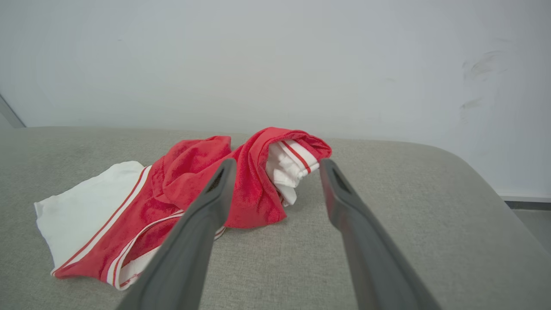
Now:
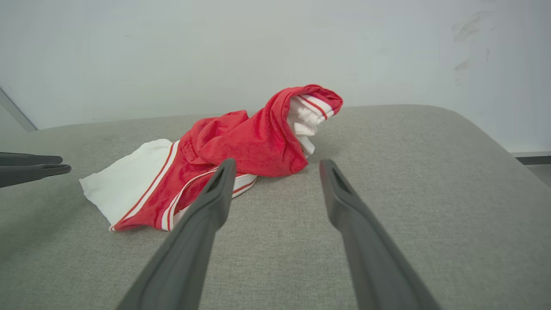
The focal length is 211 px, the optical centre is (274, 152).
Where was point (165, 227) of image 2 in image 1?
[110, 281]
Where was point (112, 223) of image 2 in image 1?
[56, 265]
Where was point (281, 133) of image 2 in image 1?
[258, 179]
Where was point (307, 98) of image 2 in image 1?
[290, 144]
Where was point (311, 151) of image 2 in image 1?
[291, 201]
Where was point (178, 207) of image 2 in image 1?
[129, 257]
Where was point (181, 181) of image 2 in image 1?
[142, 221]
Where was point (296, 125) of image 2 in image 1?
[276, 172]
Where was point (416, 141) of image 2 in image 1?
[414, 194]
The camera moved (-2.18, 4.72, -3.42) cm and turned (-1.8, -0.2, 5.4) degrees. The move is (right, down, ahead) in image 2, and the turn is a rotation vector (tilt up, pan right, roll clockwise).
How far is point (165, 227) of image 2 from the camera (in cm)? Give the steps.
In image 1: (110, 281)
Lens distortion: too large to triangulate
Depth: about 22.6 cm
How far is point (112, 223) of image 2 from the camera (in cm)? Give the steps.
In image 1: (56, 265)
Lens distortion: too large to triangulate
Depth: about 24.4 cm
